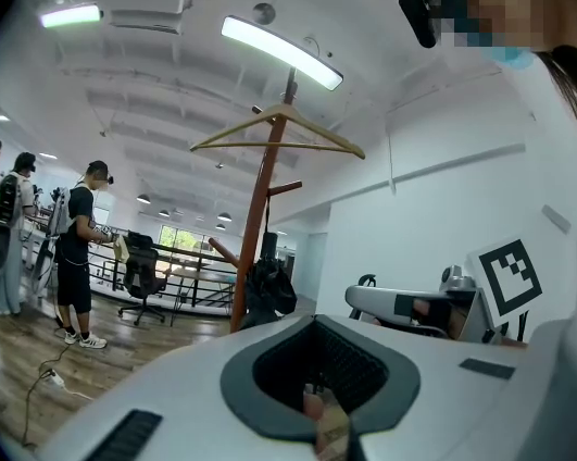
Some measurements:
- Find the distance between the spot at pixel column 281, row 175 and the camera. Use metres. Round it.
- It's roughly 4.46 m from the lens.
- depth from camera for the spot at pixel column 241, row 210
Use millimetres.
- Estimated at 5220 mm.
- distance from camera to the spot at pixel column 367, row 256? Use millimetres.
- About 1615 mm.
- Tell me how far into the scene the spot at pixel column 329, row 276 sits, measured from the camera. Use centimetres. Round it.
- That's 203 cm.
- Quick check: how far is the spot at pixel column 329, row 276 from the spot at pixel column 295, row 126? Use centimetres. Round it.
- I get 253 cm.
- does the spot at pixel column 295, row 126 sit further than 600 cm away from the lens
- nope
